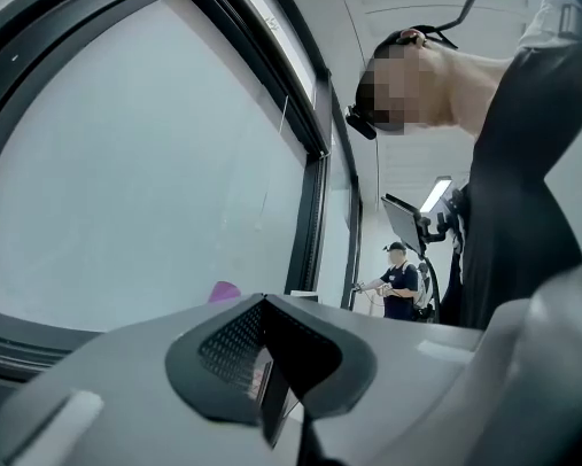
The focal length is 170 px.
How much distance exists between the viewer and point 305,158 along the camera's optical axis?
81.5cm

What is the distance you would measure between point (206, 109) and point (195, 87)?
54mm

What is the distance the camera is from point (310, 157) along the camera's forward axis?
822mm

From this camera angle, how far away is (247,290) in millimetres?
500

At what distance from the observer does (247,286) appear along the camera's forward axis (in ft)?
1.630

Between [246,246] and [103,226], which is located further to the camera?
[246,246]

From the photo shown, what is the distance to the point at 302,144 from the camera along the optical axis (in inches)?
29.55

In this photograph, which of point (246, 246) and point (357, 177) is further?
point (357, 177)

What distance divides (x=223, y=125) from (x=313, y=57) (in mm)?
1203

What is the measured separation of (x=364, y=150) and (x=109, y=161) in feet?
7.525

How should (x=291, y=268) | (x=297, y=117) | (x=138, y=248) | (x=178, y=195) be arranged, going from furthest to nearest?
1. (x=291, y=268)
2. (x=297, y=117)
3. (x=178, y=195)
4. (x=138, y=248)

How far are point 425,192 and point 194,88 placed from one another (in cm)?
341.5

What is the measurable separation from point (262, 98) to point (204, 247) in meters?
0.499

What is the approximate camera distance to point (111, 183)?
0.165 m

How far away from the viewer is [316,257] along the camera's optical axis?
0.760 meters

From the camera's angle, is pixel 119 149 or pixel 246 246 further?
pixel 246 246

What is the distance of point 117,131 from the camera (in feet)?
0.506

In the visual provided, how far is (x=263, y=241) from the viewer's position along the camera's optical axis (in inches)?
21.71

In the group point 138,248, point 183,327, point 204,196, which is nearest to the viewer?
point 183,327

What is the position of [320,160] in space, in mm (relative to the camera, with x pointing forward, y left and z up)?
(812, -154, 356)

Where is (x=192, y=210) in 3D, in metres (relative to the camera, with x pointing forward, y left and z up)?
(0.307, 0.195, 0.042)

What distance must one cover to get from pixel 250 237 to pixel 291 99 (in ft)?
1.579

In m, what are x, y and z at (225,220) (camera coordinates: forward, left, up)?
(0.393, 0.156, 0.027)
